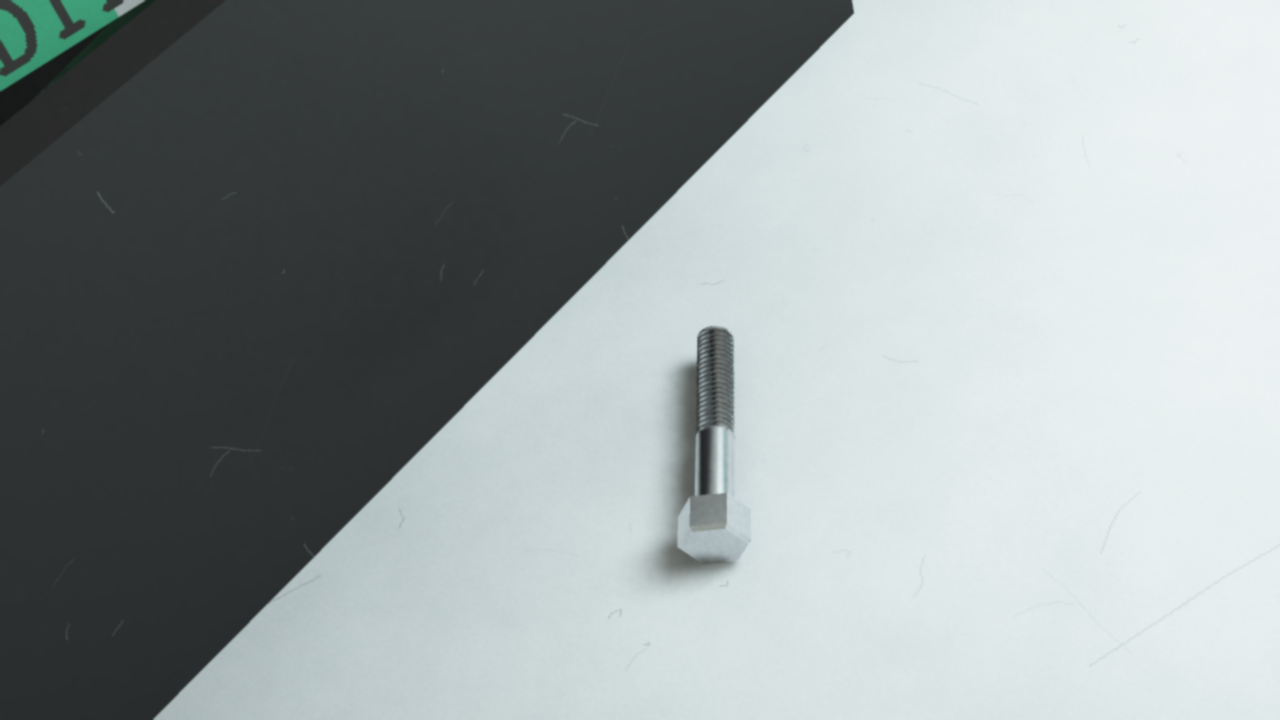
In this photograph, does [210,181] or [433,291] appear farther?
[433,291]

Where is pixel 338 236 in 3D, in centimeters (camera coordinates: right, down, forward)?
(-5.7, -2.3, 37.4)

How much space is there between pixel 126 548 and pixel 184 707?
0.136 ft

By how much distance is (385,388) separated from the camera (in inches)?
15.81

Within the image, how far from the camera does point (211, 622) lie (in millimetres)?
389

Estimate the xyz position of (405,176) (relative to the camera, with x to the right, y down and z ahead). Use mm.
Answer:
(-45, -35, 381)

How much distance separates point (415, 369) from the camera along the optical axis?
40.6 centimetres

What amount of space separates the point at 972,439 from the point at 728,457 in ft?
0.158

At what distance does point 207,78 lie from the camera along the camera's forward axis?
335 millimetres

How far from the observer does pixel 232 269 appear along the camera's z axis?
0.356m

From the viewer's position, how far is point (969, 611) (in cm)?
36.4

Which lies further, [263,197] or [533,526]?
[533,526]

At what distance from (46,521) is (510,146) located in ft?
0.392

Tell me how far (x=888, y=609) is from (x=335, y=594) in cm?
11.2

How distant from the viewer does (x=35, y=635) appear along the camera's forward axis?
1.164 feet

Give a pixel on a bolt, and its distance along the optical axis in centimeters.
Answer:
(714, 502), 37.7 centimeters

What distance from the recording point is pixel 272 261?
36.3cm

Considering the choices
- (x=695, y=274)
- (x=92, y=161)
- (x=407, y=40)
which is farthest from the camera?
(x=695, y=274)
